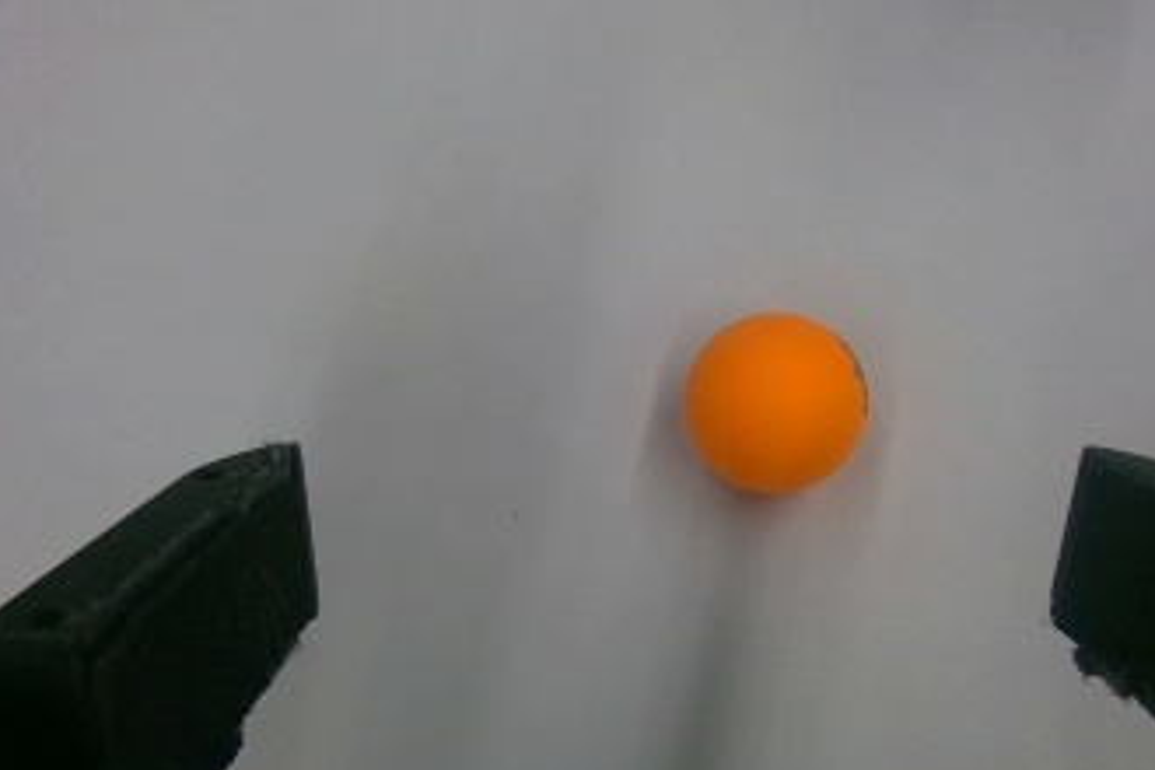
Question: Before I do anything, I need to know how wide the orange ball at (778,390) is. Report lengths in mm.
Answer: Approx. 38 millimetres.

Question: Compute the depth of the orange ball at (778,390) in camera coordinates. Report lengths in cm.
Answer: Approx. 16 centimetres.

